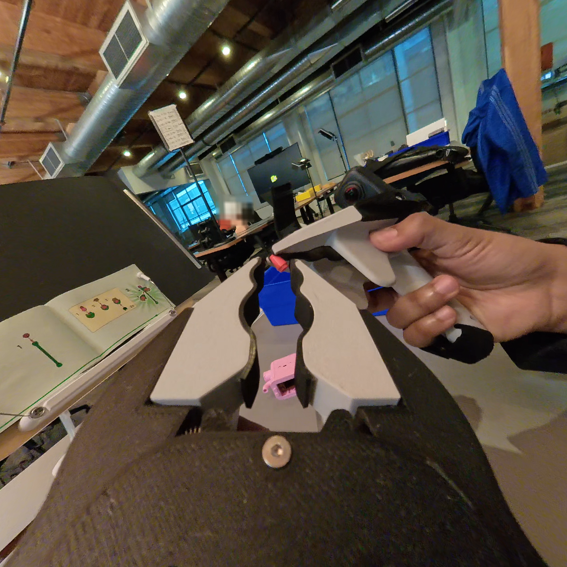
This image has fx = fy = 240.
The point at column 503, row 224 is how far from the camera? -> 204 cm.
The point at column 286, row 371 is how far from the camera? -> 33 cm.
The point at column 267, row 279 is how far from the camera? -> 57 cm.
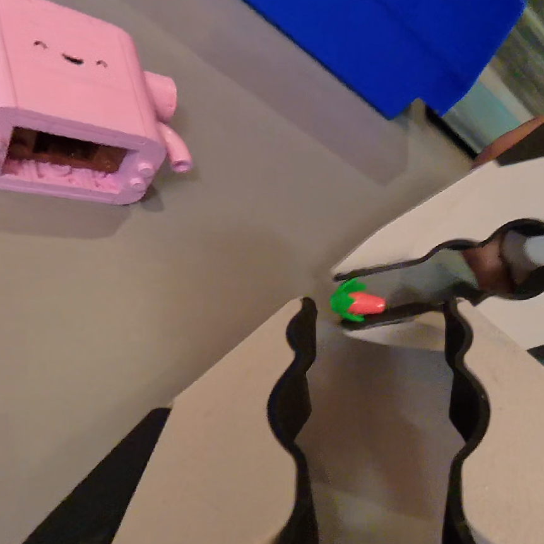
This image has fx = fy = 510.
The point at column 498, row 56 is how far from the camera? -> 285 cm.
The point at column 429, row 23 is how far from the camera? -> 28 cm.
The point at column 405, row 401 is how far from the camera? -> 22 cm.
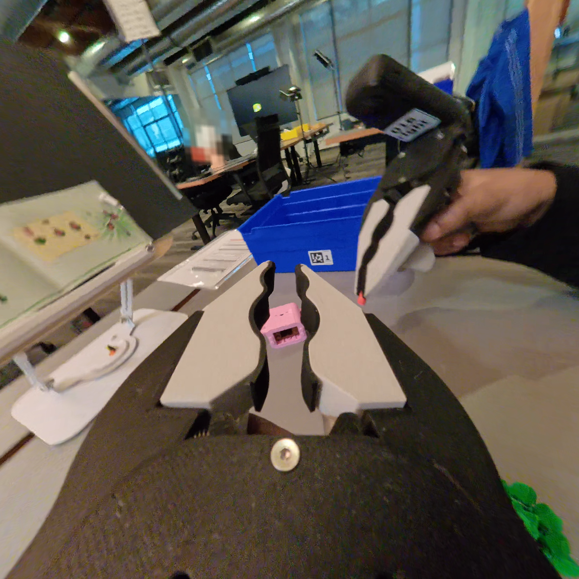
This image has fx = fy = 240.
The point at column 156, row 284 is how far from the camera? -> 58 cm.
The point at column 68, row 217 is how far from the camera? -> 29 cm.
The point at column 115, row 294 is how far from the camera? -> 228 cm.
